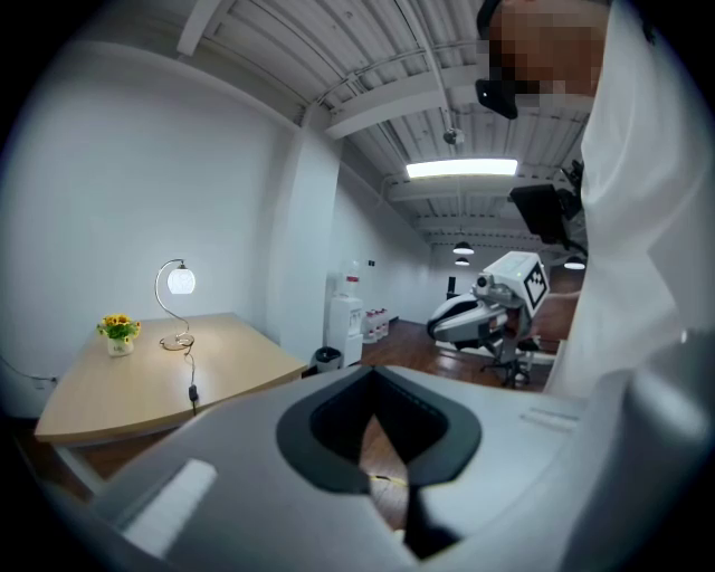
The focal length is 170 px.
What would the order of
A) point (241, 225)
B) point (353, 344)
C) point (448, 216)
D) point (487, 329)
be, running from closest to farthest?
point (487, 329)
point (241, 225)
point (353, 344)
point (448, 216)

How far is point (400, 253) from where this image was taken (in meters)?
3.954

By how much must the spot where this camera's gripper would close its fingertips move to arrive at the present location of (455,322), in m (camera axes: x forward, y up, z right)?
(0.089, 0.003, 0.113)

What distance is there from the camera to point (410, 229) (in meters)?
4.418

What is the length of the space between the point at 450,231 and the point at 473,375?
15.276 ft

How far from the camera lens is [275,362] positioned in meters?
0.623

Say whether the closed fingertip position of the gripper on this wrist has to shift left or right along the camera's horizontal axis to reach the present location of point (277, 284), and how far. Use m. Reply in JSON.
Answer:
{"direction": "left", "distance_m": 0.719}

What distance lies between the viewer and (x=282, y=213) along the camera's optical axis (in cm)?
132.8

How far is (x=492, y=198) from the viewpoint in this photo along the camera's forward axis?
2.708 metres

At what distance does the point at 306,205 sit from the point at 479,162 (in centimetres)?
170.9

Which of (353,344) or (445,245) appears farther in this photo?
(445,245)

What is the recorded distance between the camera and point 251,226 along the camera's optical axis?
4.065ft

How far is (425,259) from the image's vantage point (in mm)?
5905

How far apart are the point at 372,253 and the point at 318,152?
179.9cm

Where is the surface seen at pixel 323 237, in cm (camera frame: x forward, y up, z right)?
(163.6, 46.5, -38.5)

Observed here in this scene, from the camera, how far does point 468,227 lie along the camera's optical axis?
3751mm

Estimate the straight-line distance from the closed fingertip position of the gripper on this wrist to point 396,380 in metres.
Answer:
0.025

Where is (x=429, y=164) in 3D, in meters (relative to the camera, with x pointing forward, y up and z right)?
(1.465, 1.234, 0.703)

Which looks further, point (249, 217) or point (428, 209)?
point (428, 209)

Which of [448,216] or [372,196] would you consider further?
[448,216]

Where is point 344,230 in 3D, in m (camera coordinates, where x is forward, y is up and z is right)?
(2.249, 0.729, -0.235)

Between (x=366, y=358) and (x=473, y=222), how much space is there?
159.36 inches

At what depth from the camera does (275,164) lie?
1.288m

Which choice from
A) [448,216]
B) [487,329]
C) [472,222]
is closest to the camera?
[487,329]

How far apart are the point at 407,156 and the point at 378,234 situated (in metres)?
1.376

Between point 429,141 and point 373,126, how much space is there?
2.463 feet

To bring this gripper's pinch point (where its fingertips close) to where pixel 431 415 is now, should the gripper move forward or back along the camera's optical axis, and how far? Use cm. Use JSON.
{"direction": "back", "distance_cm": 5.5}
